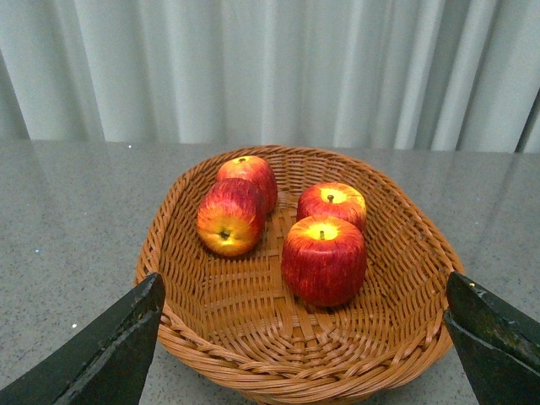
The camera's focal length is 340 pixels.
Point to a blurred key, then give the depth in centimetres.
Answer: This image doesn't seem to have a blurred key in it.
apple basket visible?
Answer: Yes.
